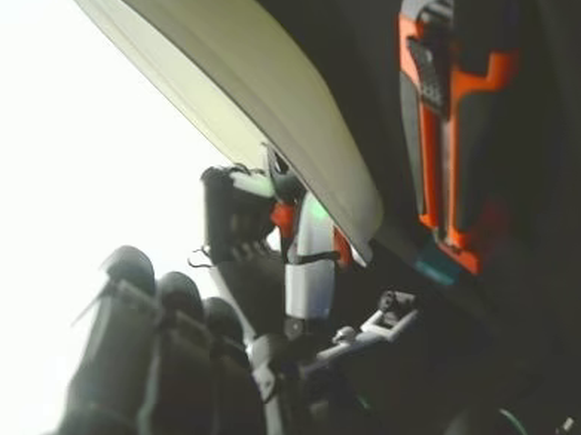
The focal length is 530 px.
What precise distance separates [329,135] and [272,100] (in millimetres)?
49

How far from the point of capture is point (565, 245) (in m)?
0.184

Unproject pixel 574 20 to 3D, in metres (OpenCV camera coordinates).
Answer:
(0.062, -0.044, 0.110)

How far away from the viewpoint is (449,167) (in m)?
0.174

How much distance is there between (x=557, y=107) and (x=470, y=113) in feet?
0.078

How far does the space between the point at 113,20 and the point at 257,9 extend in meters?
0.172

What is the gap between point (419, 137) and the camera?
0.180m

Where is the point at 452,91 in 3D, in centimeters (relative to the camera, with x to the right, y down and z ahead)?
(4.4, -3.5, 14.3)

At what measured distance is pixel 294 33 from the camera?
25.9cm

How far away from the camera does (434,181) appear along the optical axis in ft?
0.655

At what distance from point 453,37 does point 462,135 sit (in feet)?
0.116

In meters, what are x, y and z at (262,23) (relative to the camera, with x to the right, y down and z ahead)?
(-0.013, -0.092, 0.259)

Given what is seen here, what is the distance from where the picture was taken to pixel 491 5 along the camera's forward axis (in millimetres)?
119

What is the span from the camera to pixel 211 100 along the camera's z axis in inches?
18.05

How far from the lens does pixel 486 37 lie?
12.2cm

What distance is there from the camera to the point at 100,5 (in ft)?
1.230
